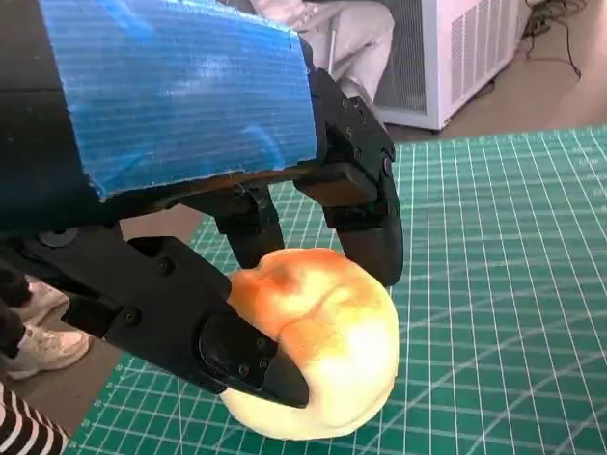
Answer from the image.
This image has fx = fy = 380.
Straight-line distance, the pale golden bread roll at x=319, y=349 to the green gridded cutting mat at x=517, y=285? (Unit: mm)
122mm.

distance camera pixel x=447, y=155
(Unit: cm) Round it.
27cm.

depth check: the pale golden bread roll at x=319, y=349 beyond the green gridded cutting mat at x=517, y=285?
No.

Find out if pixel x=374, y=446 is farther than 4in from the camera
Yes.

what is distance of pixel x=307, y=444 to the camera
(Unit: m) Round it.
0.15m.

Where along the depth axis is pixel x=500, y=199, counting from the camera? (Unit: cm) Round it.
23cm.

